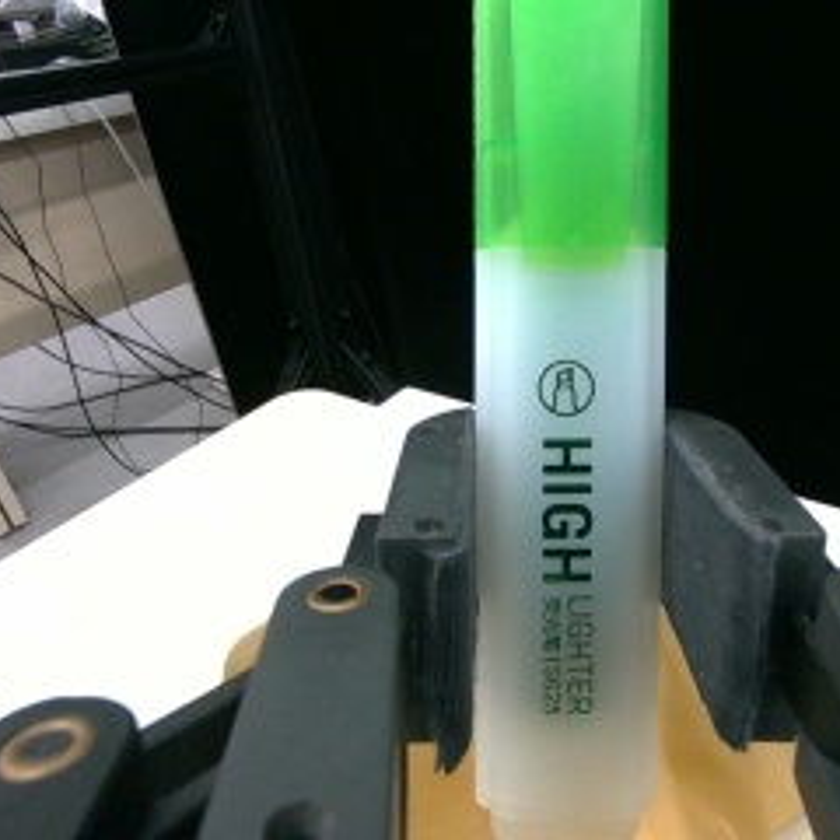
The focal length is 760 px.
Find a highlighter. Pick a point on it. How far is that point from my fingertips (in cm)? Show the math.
Where the fingertips would meet: pixel (569, 470), depth ≈ 11.4 cm
Highlighter: pixel (568, 54), depth ≈ 8.2 cm
Forward = object depth − fingertip depth = 8.2 − 11.4 = -3.2 cm
Right of the fingertips ≈ -0.3 cm
Down from the fingertips ≈ -4.7 cm
Straight-line distance = √(forward² + right² + down²) = √((-3.2)² + (-0.3)² + (-4.7)²) = 5.7 cm
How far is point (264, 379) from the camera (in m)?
1.411
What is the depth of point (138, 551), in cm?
36.7
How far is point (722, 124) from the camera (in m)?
0.720
